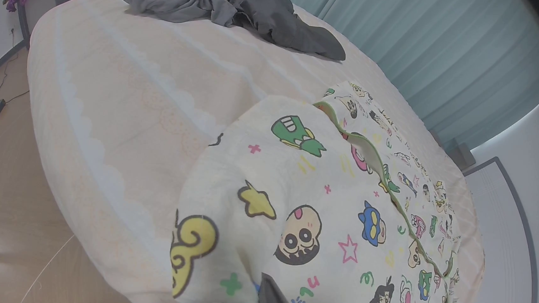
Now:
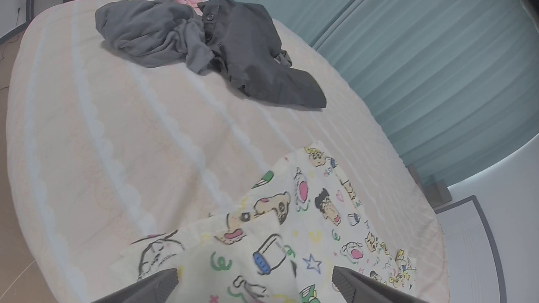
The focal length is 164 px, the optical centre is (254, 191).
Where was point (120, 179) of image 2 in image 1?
[170, 87]
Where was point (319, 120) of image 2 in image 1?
[341, 70]
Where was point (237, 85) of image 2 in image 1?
[264, 31]
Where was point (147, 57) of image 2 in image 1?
[175, 13]
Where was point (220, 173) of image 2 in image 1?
[267, 89]
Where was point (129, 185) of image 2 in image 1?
[180, 91]
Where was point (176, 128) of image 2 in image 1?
[218, 57]
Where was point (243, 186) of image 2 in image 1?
[291, 102]
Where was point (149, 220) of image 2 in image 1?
[205, 117]
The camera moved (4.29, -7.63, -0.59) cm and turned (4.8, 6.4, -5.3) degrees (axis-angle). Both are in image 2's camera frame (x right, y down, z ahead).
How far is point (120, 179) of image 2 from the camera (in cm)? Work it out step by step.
In image 1: (170, 87)
Lens distortion: too large to triangulate
Depth by eye ≈ 12.3 cm
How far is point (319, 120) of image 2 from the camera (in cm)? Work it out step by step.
In image 1: (341, 70)
Lens distortion: too large to triangulate
Depth by eye ≈ 36.0 cm
